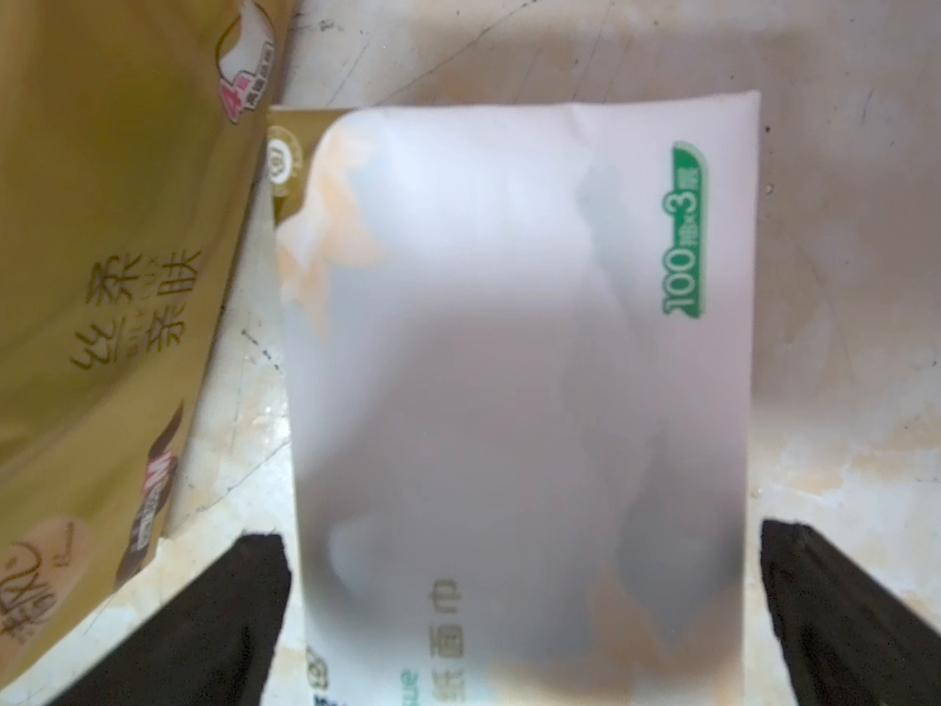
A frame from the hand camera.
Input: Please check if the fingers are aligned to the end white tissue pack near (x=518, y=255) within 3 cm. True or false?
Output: False
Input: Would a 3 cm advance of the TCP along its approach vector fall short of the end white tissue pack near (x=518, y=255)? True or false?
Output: False
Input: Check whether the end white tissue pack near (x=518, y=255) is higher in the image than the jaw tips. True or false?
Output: True
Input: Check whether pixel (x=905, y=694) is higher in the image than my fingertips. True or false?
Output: False
